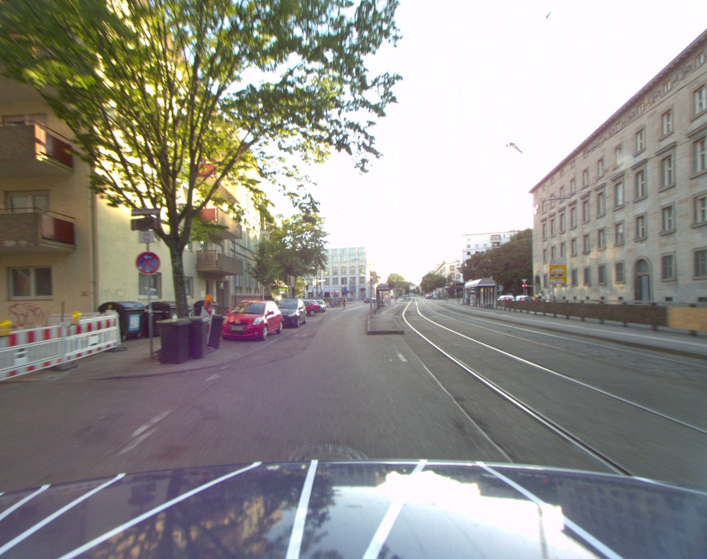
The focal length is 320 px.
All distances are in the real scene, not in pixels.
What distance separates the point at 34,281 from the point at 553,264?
53.8 metres

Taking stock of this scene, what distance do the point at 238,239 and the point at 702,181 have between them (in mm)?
35474

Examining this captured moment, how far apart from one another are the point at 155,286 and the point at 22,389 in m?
9.53

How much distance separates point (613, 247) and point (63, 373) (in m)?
48.4

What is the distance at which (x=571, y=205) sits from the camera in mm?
49347

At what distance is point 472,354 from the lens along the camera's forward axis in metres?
9.25

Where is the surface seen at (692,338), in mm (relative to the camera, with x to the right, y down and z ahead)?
(9965, 1816, 10898)

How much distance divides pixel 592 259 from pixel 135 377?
2001 inches

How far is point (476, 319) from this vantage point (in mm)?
22611

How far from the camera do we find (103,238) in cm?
1089

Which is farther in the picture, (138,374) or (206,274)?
(206,274)

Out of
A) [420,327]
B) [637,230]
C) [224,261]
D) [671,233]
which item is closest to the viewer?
[420,327]

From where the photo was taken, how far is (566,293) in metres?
51.2

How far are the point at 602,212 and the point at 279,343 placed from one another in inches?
1780

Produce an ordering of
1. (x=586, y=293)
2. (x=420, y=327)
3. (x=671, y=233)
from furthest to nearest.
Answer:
(x=586, y=293)
(x=671, y=233)
(x=420, y=327)

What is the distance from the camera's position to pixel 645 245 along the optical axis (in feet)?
114

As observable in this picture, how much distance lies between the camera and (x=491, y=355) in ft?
29.9

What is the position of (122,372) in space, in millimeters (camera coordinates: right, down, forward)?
(-5577, 2209, 6922)

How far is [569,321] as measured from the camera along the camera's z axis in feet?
58.8

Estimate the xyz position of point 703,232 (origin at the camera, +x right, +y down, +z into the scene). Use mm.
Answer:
(26115, -3379, 28283)

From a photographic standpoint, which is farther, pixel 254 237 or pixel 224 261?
pixel 254 237

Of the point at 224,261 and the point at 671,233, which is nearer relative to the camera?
the point at 224,261

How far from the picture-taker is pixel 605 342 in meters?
11.0
